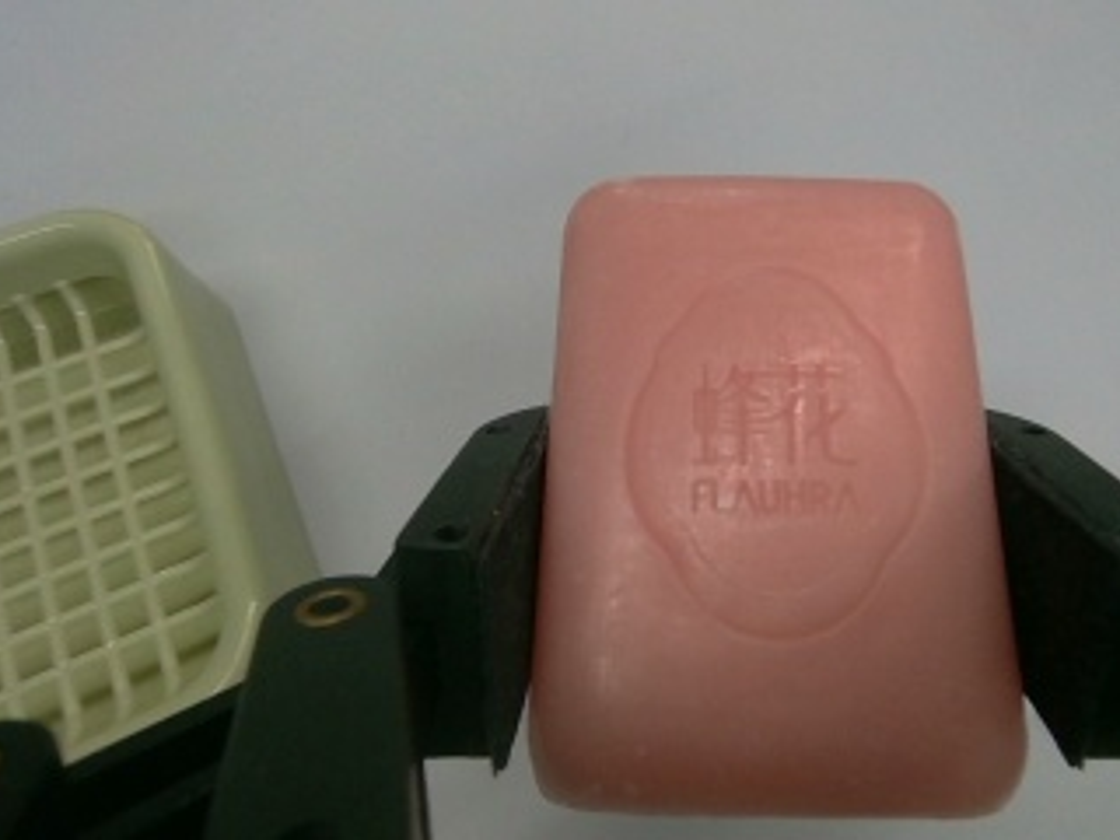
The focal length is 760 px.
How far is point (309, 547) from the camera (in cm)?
16.8
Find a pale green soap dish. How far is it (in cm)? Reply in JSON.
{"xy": [68, 488], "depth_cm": 15.6}
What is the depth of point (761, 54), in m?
0.241
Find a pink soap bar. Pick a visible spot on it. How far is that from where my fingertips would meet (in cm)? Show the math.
Where the fingertips would meet: at (740, 470), depth ≈ 11.4 cm
Pink soap bar: at (778, 488), depth ≈ 8.1 cm
Forward = object depth − fingertip depth = 8.1 − 11.4 = -3.3 cm
Right of the fingertips ≈ 0.1 cm
Down from the fingertips ≈ 0.0 cm
Straight-line distance = √(forward² + right² + down²) = √((-3.3)² + 0.1² + 0.0²) = 3.3 cm
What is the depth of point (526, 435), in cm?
9.0
